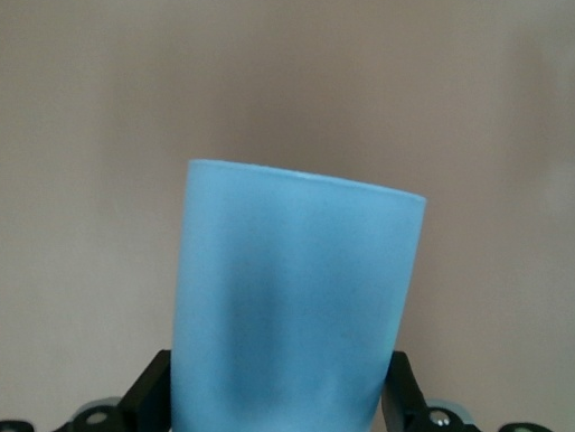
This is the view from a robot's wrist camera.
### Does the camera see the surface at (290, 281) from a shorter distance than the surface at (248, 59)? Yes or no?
Yes

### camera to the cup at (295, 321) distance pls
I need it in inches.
6.2 inches

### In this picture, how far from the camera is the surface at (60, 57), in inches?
17.3 inches

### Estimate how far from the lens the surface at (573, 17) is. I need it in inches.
22.5 inches

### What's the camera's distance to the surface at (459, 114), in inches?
20.8 inches

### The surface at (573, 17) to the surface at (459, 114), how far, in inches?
9.4 inches

